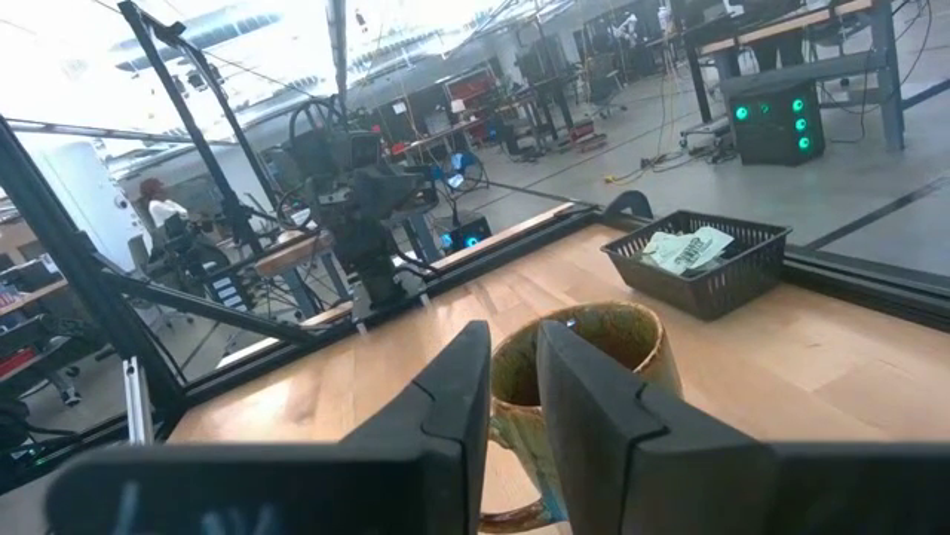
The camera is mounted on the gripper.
1. side-to-side offset of the mug seen at x=618, y=326 from fingertips
Right by 7.6 cm
2. How far does the mug seen at x=618, y=326 lie from the point of view of this shot?
28.7 cm
